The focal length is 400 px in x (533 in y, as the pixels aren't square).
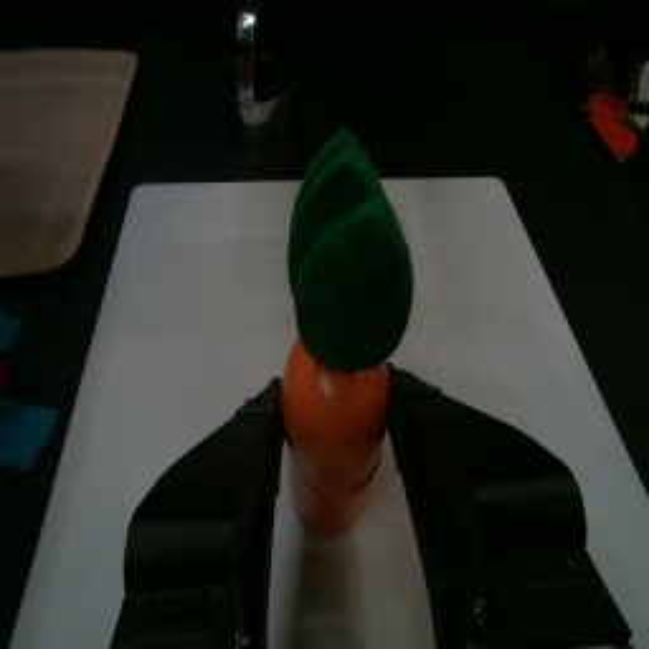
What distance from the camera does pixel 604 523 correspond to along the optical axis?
0.570ft

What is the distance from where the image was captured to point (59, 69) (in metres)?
0.338

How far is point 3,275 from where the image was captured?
8.77 inches
